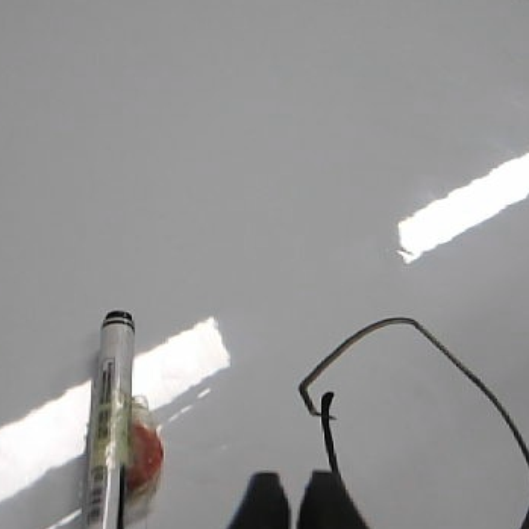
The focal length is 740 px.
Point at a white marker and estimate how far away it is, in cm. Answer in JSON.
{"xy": [108, 438], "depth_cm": 30.8}
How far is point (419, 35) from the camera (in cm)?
63.1
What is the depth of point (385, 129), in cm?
53.7
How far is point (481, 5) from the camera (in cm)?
69.9
